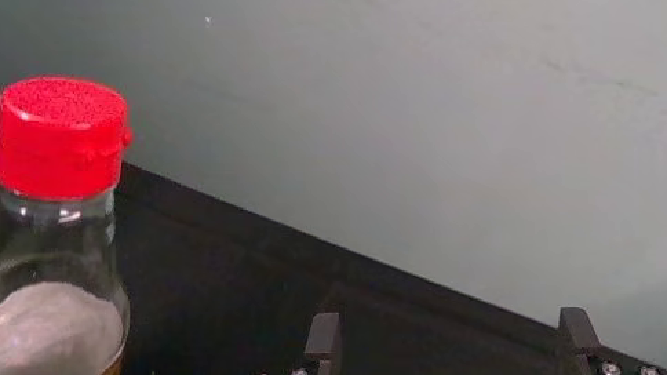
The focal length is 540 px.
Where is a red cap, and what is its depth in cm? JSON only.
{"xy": [62, 130], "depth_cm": 13.9}
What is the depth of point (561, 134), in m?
0.687
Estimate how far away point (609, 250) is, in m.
0.734
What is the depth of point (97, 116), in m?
0.146
